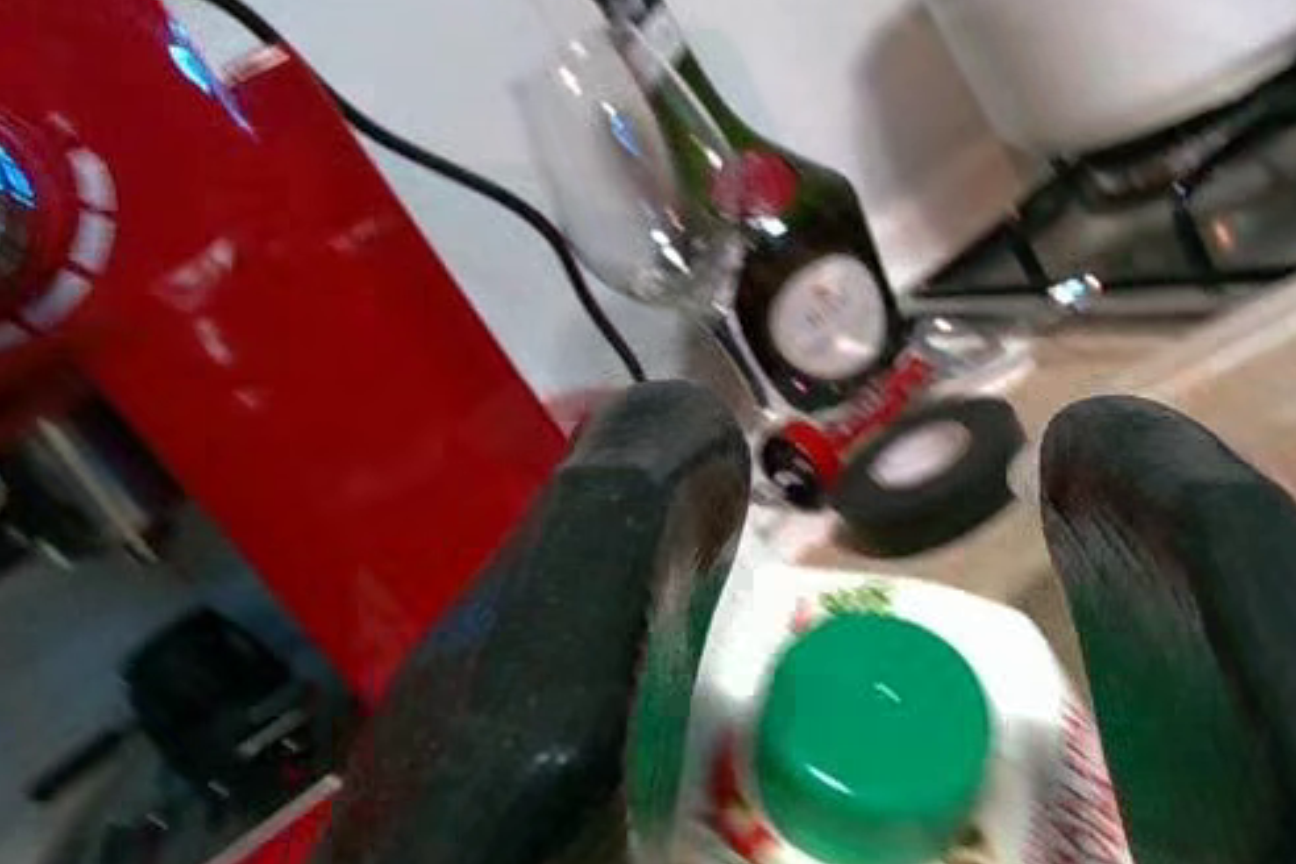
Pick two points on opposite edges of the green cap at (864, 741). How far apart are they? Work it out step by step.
Real size ≈ 2.3 cm
Endpoints: (762, 714), (983, 774)
Size in pixels = √((983 - 762)² + (774 - 714)²) = 229 px
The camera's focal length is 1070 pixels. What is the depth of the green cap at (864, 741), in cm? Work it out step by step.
Depth = focal length · real size / size in pixels = 1070 · 2.3 / 229 = 10.7 cm
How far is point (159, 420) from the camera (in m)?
0.288
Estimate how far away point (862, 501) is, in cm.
36.4
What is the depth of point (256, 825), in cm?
32.9
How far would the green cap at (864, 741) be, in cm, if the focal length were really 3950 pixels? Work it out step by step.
Depth = focal length · real size / size in pixels = 3950 · 2.3 / 229 = 39.7 cm
